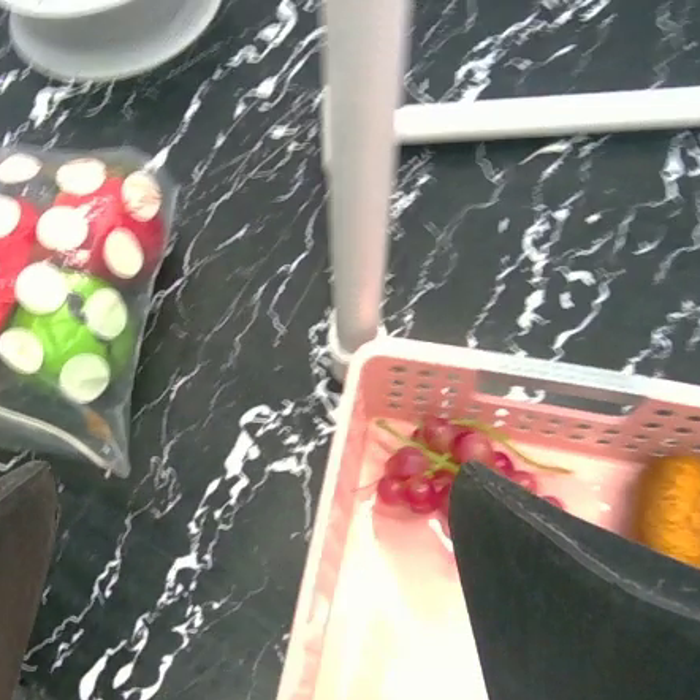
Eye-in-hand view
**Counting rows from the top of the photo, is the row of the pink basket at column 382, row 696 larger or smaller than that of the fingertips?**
larger

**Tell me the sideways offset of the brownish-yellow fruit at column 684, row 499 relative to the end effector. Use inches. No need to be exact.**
8 inches right

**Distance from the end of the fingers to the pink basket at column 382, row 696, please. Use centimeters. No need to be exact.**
approximately 25 centimeters

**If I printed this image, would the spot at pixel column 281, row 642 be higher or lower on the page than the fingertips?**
lower

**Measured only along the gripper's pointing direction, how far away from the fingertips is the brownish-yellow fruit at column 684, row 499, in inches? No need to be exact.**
approximately 3 inches

